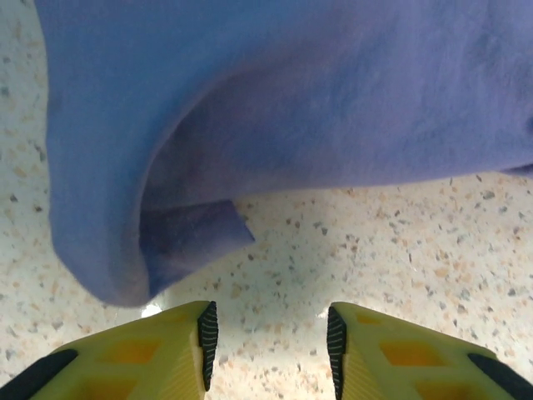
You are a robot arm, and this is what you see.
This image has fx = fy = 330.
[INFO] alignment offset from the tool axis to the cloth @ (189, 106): Left 0.03 m; up 0.05 m
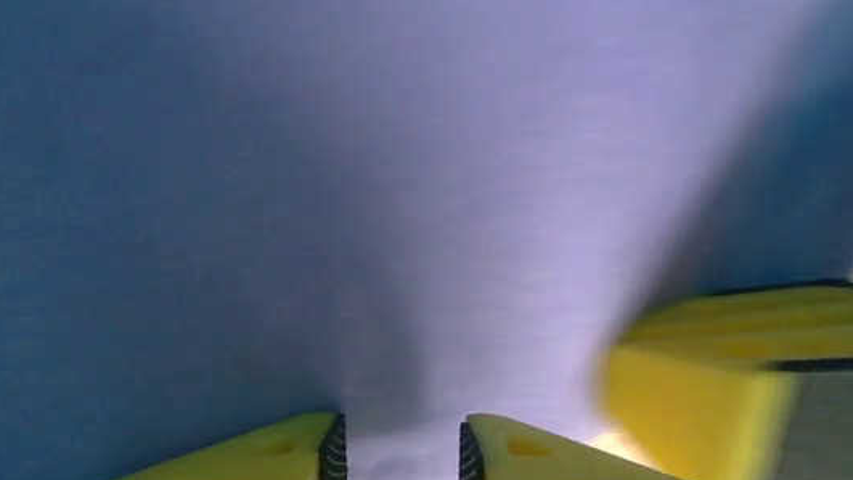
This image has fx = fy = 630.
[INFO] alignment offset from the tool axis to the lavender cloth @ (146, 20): Left 0.03 m; up 0.06 m
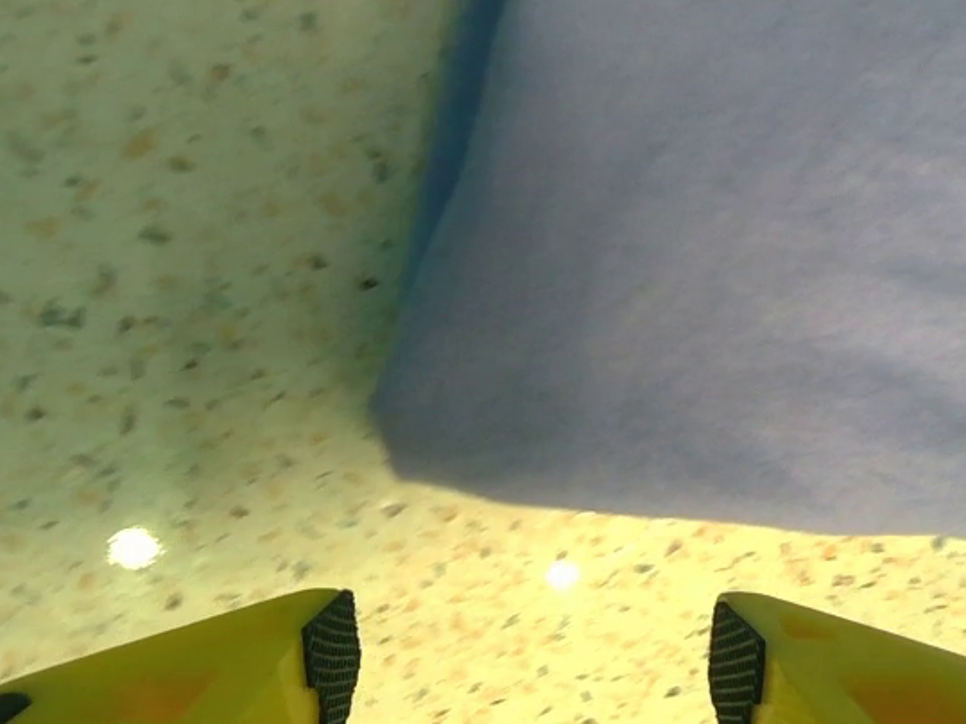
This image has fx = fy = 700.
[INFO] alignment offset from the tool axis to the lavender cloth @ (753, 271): Right 0.04 m; up 0.03 m
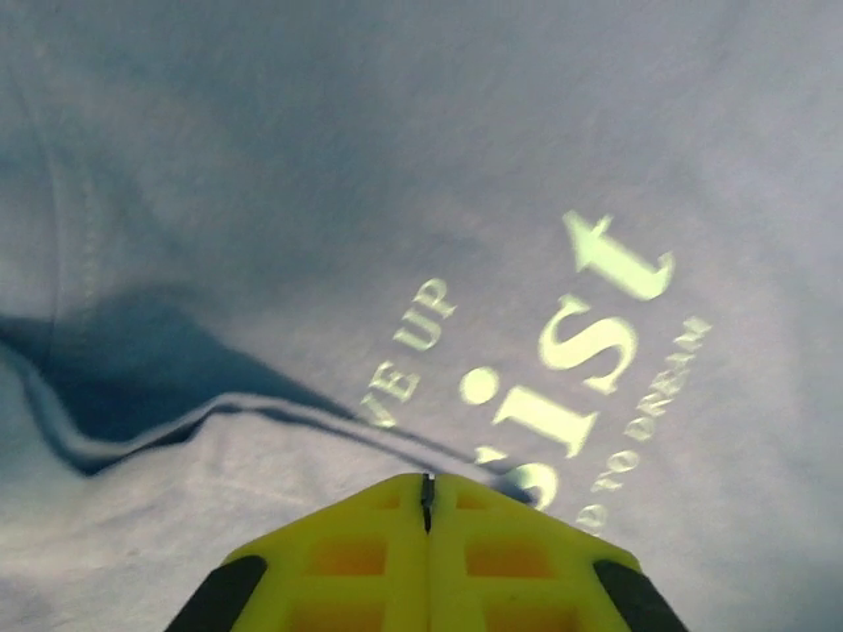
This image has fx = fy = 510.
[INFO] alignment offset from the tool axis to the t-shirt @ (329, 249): Left 0.02 m; up 0.03 m
